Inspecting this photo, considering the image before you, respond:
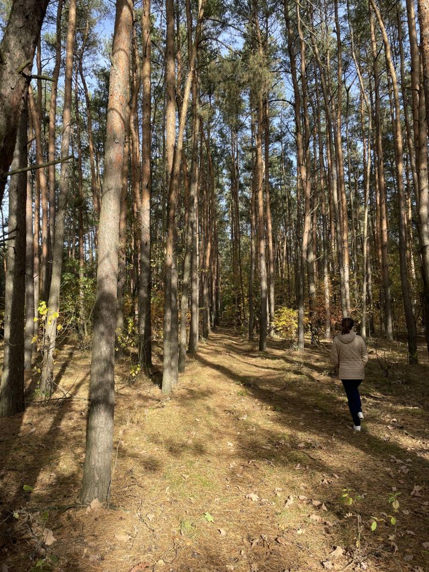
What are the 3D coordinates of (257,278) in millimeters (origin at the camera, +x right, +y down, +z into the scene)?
(3519, -607, 26984)

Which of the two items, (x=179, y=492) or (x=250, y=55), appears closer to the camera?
(x=179, y=492)

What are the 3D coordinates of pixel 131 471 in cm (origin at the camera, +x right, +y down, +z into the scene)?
(-114, 254, 455)

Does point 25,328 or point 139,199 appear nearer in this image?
point 25,328

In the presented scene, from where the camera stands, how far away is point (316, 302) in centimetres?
1498

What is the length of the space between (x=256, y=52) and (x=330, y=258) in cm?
1265

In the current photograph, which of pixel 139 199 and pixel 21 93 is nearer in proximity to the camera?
pixel 21 93

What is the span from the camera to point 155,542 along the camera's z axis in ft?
10.7

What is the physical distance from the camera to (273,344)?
15453 mm

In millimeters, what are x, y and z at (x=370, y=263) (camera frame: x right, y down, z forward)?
(10506, -1541, 22250)

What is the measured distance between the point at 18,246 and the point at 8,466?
3.55m

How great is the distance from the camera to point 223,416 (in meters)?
6.52

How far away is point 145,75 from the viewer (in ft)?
28.1

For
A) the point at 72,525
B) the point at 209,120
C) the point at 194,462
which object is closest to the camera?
the point at 72,525

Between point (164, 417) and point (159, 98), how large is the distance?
1136 centimetres

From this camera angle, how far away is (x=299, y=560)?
3.03 meters

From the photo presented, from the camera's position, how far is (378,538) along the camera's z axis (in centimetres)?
319

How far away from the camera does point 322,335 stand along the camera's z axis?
677 inches

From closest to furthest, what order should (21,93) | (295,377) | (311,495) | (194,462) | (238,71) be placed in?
(21,93)
(311,495)
(194,462)
(295,377)
(238,71)

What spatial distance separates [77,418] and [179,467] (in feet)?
8.40

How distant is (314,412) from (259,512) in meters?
3.29

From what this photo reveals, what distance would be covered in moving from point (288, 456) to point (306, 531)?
153 cm

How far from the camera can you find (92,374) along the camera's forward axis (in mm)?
3832
